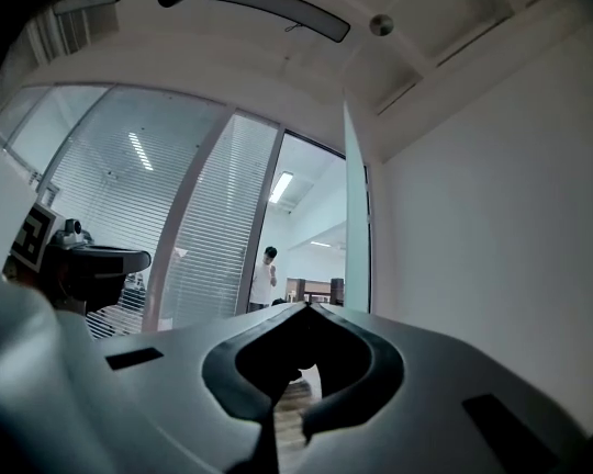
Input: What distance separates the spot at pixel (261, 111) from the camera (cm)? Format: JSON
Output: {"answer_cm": 115.9}
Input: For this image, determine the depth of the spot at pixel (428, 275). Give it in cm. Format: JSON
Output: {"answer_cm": 100.0}
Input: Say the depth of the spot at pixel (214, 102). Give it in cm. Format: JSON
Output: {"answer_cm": 101.0}
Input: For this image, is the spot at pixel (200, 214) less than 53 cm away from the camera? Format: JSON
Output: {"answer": false}
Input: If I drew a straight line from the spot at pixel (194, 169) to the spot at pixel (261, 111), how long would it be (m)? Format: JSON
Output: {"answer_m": 0.777}
